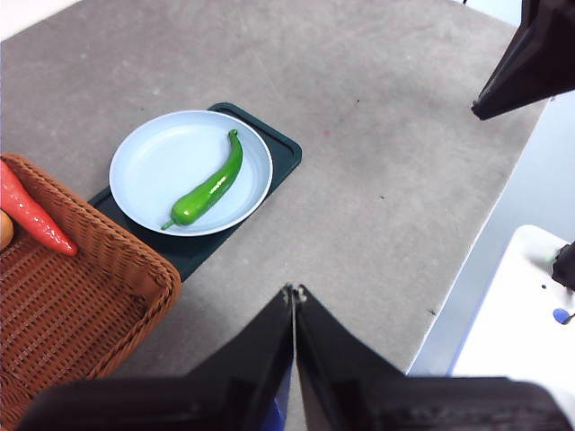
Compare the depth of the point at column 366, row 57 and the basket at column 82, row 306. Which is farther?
The point at column 366, row 57
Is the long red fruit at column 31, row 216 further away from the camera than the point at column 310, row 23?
No
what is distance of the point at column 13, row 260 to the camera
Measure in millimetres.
450 mm
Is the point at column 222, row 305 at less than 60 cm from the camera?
Yes
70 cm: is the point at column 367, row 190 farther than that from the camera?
No
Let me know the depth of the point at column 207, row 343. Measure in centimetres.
43.0 cm
